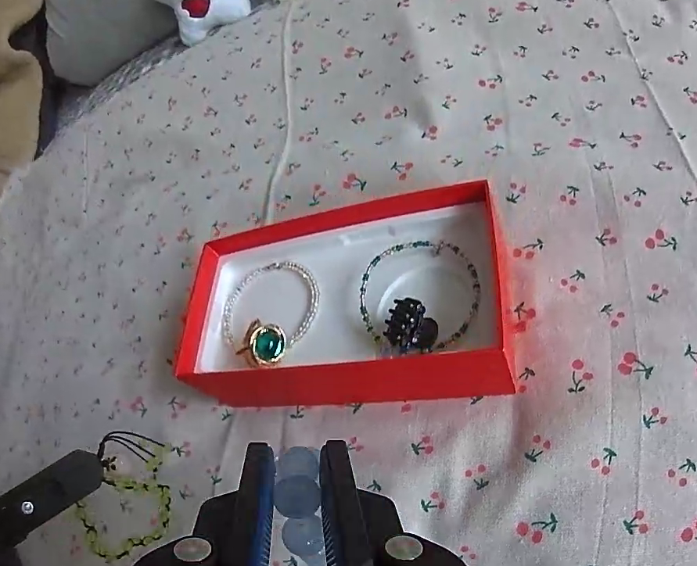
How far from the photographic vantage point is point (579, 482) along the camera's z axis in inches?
7.34

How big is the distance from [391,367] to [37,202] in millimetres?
631

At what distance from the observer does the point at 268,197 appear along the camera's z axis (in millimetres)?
368

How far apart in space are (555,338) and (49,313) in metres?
0.489

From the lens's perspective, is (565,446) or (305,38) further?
(305,38)

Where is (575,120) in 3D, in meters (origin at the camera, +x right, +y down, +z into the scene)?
(0.156, -0.113, 0.292)

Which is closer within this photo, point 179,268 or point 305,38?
point 179,268

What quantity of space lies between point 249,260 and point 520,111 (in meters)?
0.214

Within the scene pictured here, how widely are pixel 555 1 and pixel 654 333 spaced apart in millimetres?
284

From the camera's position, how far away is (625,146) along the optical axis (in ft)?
0.863

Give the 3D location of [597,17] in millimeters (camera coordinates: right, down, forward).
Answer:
(202, -215, 306)

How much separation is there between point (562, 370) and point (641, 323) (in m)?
0.050

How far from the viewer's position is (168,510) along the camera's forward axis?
0.875ft

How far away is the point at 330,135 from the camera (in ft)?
1.241

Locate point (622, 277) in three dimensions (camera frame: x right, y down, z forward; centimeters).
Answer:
(14.7, -0.7, 22.9)

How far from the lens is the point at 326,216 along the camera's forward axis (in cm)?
26.7

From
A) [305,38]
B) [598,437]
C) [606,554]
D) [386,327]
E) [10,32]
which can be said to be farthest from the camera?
[10,32]

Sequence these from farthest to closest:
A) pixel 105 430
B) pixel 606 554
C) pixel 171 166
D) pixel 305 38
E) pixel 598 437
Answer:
1. pixel 171 166
2. pixel 305 38
3. pixel 105 430
4. pixel 598 437
5. pixel 606 554

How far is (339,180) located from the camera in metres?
0.336

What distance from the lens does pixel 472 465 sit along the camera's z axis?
215 millimetres

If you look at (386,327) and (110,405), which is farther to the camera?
(110,405)

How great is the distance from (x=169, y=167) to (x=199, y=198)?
85mm

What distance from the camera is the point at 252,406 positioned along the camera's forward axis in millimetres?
286
